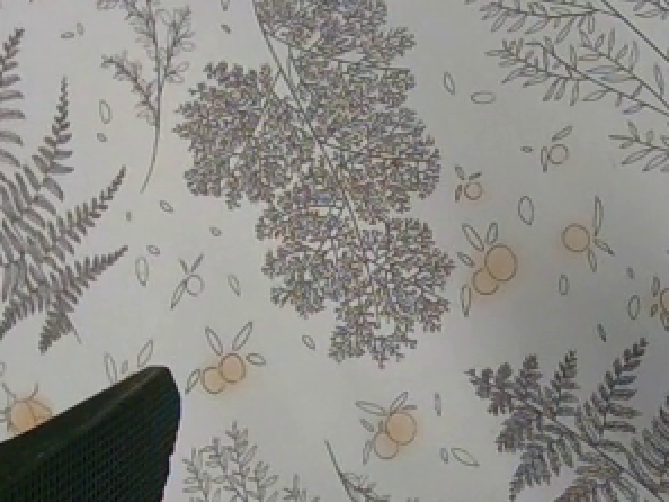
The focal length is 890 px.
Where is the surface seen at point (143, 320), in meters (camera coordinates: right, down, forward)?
(-0.065, 0.024, 0.312)

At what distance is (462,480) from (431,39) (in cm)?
14.0

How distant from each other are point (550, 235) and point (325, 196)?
0.246 ft

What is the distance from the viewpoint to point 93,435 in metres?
0.118

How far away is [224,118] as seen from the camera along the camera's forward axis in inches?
12.17

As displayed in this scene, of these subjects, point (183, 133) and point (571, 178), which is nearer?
point (571, 178)

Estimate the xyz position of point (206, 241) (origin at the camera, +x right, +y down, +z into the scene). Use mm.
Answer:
(-43, -3, 307)

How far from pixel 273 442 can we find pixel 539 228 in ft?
0.360

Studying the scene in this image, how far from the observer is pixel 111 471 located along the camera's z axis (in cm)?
12.3

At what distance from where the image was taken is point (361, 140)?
290 millimetres

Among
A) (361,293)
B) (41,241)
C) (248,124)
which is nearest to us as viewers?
(361,293)

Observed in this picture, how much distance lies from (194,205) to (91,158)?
0.046 meters

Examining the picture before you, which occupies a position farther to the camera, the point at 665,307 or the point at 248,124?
the point at 248,124

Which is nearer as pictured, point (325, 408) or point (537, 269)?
point (537, 269)

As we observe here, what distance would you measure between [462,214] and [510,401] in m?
0.059

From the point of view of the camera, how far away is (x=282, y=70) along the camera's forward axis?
0.303 m

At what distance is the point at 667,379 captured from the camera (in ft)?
0.811

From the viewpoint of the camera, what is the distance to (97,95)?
1.078ft

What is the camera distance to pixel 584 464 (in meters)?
0.253

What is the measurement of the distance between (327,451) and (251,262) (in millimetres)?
67

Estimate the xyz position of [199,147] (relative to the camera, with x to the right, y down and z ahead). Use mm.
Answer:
(-45, -35, 311)

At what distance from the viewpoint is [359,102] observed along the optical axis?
29.2 cm

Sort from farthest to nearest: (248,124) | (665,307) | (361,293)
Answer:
(248,124) → (361,293) → (665,307)
